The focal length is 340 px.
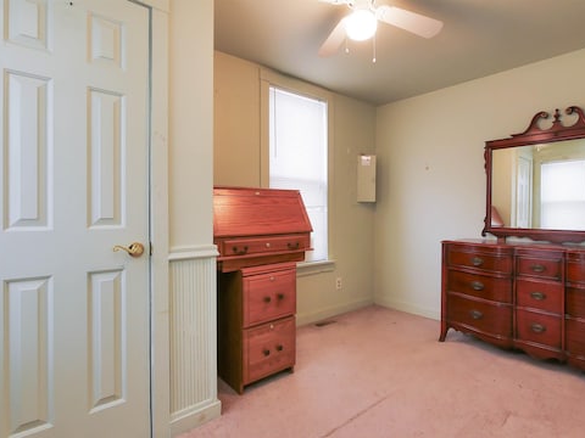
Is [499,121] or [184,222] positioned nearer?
[184,222]

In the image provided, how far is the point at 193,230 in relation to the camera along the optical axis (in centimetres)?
182

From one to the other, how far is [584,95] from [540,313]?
1.74 m

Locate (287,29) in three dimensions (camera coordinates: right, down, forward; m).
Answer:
(-0.03, -1.32, 2.36)

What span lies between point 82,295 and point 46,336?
0.63 ft

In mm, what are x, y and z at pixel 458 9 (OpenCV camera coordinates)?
(1037, -1306, 2022)

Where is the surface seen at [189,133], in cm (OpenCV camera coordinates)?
(-52, -44, 179)

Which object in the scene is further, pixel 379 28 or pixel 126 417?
pixel 379 28

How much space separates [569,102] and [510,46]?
0.69 m

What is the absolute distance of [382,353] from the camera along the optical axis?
266 centimetres

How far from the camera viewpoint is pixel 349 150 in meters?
3.76

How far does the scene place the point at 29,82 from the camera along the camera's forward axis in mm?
1408

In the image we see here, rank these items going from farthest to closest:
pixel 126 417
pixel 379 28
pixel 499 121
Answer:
pixel 499 121
pixel 379 28
pixel 126 417

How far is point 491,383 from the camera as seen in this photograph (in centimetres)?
214

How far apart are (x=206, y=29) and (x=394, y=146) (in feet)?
8.51

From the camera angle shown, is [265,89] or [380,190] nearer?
[265,89]

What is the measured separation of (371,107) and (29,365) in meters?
3.74

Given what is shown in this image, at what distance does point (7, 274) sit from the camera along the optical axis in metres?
1.38

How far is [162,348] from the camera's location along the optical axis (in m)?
1.72

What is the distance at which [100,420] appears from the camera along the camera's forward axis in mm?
1576

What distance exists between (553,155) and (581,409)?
1884 mm

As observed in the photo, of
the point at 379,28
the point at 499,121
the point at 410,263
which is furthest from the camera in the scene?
the point at 410,263

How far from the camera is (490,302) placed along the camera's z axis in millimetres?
2558
